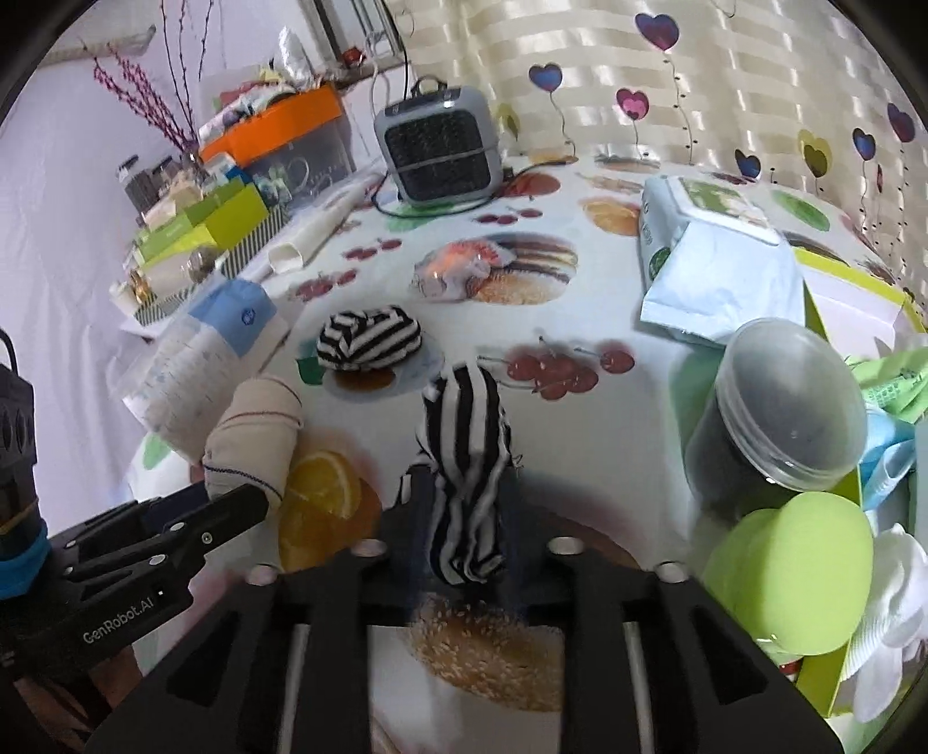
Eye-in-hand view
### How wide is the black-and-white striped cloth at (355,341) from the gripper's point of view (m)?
0.036 m

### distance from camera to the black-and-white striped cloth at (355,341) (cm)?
20.2 cm

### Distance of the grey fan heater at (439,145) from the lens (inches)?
11.6 in

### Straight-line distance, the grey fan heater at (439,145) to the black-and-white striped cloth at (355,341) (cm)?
23.8 cm

